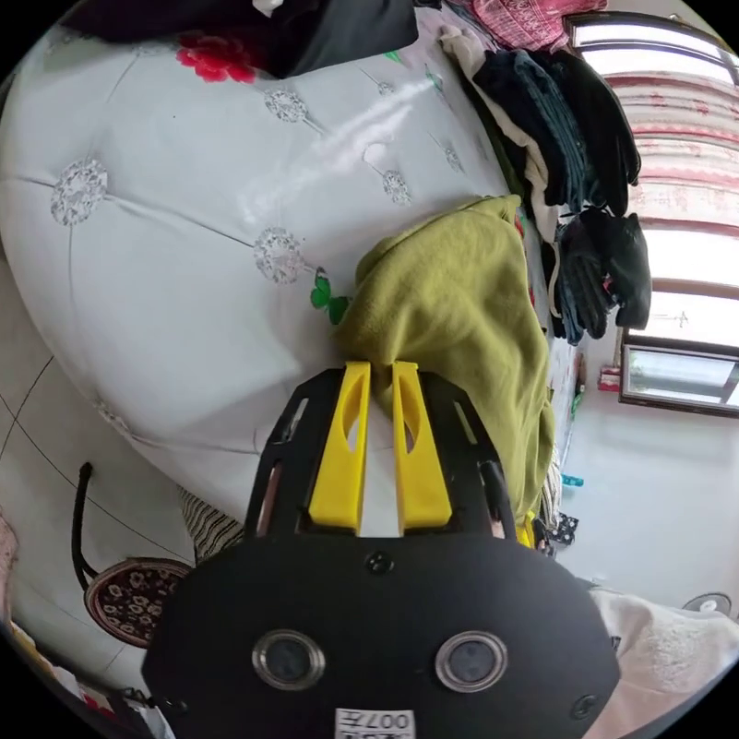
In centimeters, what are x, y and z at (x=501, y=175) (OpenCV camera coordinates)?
(29.0, -43.5, 43.4)

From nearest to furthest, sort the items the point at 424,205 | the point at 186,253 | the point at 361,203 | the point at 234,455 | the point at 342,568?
1. the point at 342,568
2. the point at 186,253
3. the point at 234,455
4. the point at 361,203
5. the point at 424,205

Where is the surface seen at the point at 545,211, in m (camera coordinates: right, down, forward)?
(0.484, -0.438, 0.533)

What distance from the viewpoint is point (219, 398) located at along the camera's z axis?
0.474 feet

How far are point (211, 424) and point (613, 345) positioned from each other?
2895mm

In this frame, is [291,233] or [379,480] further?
[379,480]

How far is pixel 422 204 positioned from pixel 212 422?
11.60 inches

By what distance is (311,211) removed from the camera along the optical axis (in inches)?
6.77

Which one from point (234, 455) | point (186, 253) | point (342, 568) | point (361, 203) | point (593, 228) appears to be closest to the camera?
point (342, 568)

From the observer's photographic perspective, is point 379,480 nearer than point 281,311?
No

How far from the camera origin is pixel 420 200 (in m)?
0.255

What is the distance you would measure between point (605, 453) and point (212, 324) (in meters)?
2.848

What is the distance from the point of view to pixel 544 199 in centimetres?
48.8

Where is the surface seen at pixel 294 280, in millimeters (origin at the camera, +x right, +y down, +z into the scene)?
(-52, -61, 170)

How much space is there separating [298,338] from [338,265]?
0.067 m

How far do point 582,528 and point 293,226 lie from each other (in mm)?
2611

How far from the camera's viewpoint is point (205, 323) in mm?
133

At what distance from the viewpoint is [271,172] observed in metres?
0.145

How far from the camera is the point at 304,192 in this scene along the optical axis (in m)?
0.165

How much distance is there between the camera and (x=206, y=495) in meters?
0.154

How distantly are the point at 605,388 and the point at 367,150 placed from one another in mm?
2966

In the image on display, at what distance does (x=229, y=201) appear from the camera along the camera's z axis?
0.426 ft

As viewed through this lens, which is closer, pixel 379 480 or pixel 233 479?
pixel 233 479
